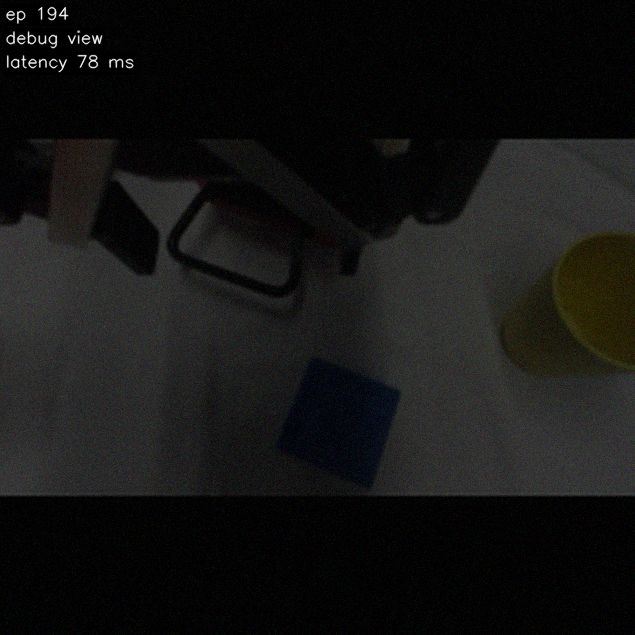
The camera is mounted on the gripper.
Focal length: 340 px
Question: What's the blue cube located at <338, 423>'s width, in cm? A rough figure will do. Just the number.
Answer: 6

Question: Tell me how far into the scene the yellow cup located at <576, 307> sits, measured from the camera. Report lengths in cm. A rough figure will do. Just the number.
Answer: 25

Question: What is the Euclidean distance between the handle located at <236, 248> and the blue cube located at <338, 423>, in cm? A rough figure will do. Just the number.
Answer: 17

